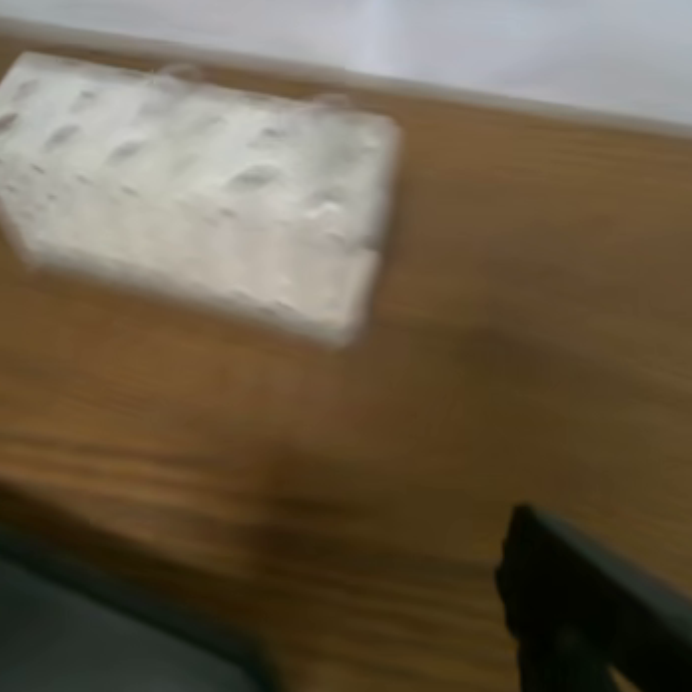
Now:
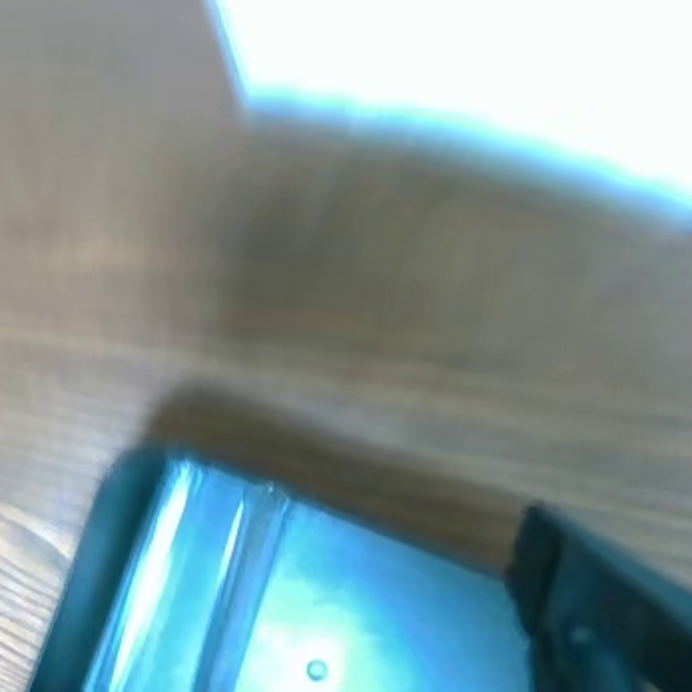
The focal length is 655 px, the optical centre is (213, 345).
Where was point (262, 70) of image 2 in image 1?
[48, 252]
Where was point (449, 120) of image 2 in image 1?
[179, 289]
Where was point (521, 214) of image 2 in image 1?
[226, 354]
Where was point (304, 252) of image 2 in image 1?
[61, 380]
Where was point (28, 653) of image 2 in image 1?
out of view
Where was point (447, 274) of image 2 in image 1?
[169, 397]
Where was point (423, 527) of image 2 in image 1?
[128, 607]
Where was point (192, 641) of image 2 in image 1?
out of view
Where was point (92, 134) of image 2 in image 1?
out of view
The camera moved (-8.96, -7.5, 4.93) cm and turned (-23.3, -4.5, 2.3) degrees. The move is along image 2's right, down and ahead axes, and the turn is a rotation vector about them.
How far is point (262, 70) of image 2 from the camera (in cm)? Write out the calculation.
In image 1: (48, 252)
Lens distortion: small
With the camera's turn undone = (48, 252) rotated by (23.3, 4.5, -2.3) degrees = (71, -42)
Parallax in x = 71 - 262 = -191 px
Pixels from centre = 71 - 213 = -142 px
Depth = (focal length * move right - pixels from centre * move ahead) / parallax = (655 * (-8.96) - (-142) * 4.93) / (-191) = (-5868.8 - (-700.06)) / (-191) = -5168.74 / (-191) = 27.1 cm
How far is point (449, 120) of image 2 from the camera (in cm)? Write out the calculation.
In image 1: (179, 289)
Lens distortion: small
With the camera's turn undone = (179, 289) rotated by (23.3, 4.5, -2.3) degrees = (222, -5)
Parallax in x = 222 - 449 = -227 px
Pixels from centre = 222 - 213 = 9 px
Depth = (focal length * move right - pixels from centre * move ahead) / parallax = (655 * (-8.96) - 9 * 4.93) / (-227) = (-5868.8 - 44.37) / (-227) = -5913.17 / (-227) = 26.0 cm
